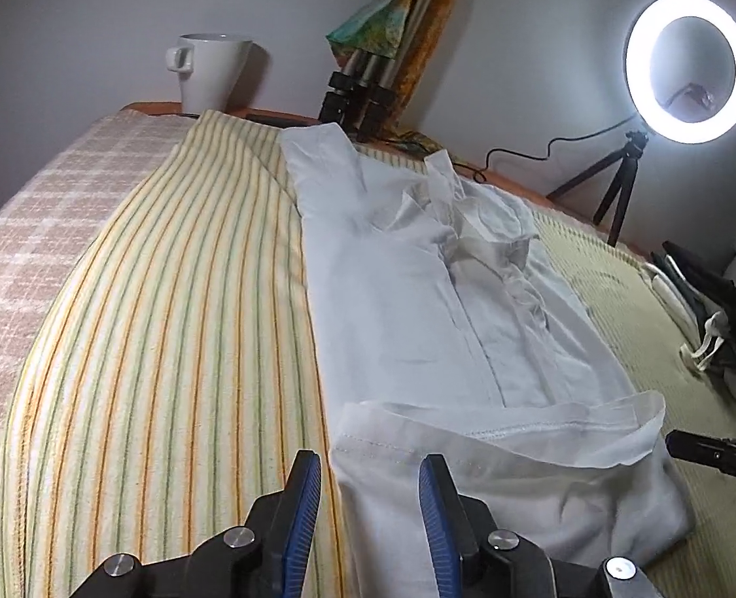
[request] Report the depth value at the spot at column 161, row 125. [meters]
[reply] 0.350 meters.
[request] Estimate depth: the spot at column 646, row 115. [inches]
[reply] 17.9 inches.
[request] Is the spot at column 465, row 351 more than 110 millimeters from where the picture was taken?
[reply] Yes.
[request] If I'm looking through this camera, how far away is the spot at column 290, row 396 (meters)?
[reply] 0.168 meters.
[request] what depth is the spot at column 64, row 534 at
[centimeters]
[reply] 9.1 centimeters.
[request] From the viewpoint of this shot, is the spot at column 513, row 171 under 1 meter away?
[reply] Yes.
